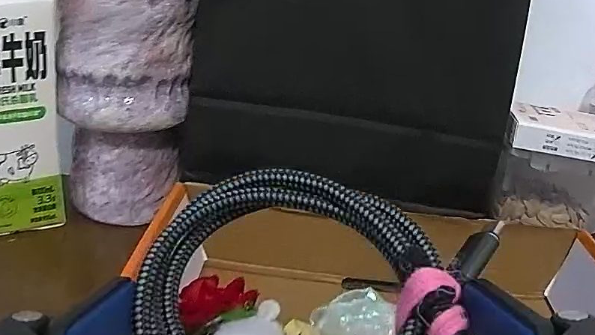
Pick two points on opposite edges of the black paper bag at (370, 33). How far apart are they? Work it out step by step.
Physical size ≈ 25.1 cm
Edges: (199, 10), (519, 54)
Apparent size = sqrt((519 - 199)^2 + (54 - 10)^2) = 323 px
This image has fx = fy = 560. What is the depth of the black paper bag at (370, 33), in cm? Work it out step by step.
Depth = focal length * physical size / apparent size = 560 * 25.1 / 323 = 43.5 cm
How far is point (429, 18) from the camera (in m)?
0.41
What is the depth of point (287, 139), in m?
0.45
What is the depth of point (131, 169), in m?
0.47
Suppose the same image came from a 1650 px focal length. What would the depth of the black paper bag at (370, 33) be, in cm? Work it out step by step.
Depth = focal length * physical size / apparent size = 1650 * 25.1 / 323 = 128.2 cm
